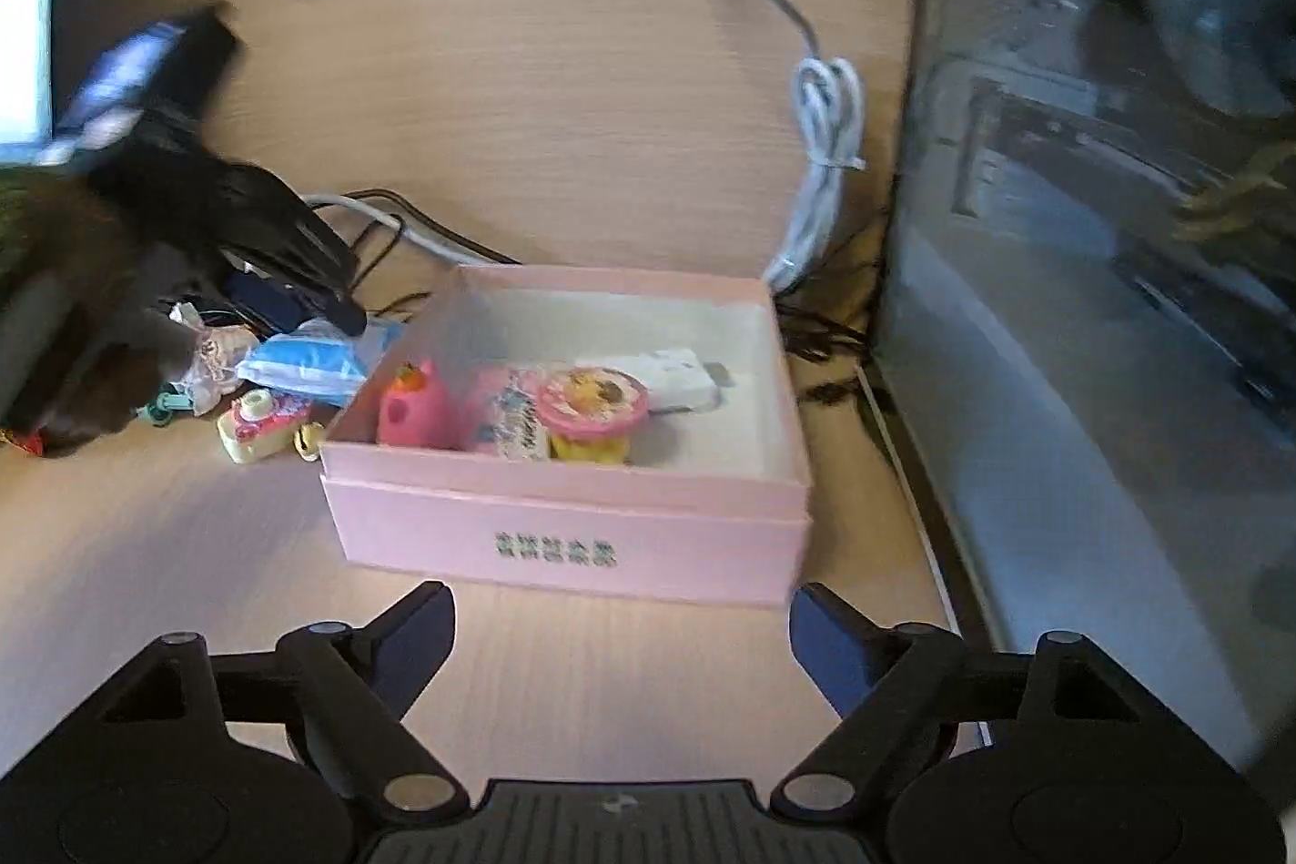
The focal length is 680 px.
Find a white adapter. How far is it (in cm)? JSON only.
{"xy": [673, 378], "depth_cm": 39.9}
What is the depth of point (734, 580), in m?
0.266
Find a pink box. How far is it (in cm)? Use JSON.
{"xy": [574, 537], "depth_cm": 26.5}
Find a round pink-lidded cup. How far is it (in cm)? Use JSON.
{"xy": [592, 399], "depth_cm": 33.1}
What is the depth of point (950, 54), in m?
0.267
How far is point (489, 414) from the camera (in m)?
0.349
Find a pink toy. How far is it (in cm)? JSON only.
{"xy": [414, 410], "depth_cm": 29.5}
